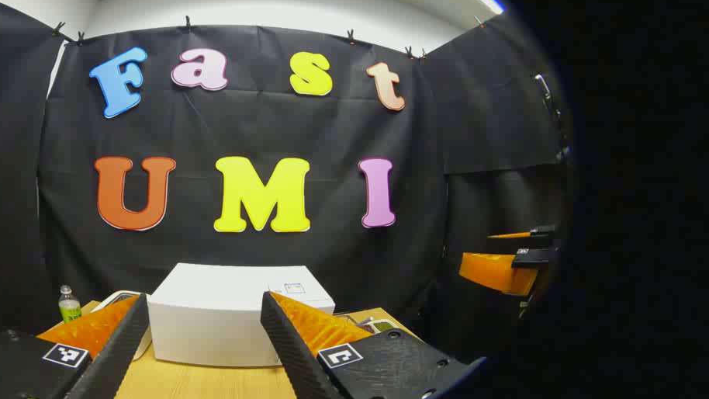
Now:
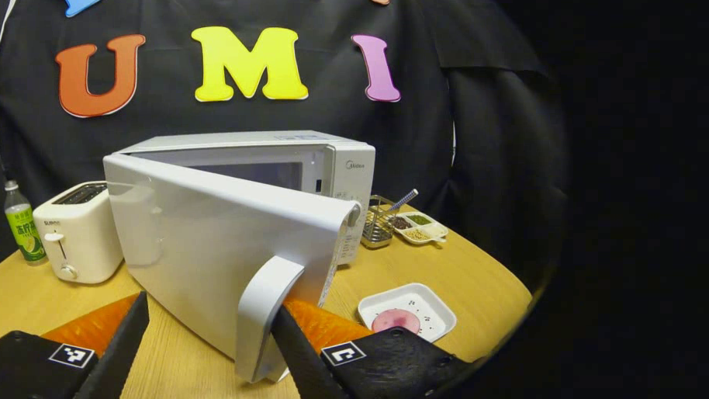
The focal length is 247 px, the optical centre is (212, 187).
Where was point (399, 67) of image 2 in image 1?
[400, 185]
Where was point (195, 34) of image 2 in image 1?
[218, 164]
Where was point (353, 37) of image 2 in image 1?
[360, 163]
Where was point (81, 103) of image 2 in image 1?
[118, 215]
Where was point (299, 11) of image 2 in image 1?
[314, 133]
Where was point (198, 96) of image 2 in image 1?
[216, 227]
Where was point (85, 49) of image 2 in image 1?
[122, 162]
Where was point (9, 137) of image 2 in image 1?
[48, 226]
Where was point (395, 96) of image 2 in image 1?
[389, 220]
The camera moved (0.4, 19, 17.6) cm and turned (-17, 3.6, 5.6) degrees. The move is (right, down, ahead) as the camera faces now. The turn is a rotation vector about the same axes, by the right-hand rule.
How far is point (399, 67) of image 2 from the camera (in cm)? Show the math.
Same point in image 1: (400, 185)
Lens distortion: too large to triangulate
Estimated depth ≈ 60.4 cm
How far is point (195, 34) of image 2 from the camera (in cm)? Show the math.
Same point in image 1: (218, 164)
Lens distortion: too large to triangulate
Estimated depth ≈ 62.3 cm
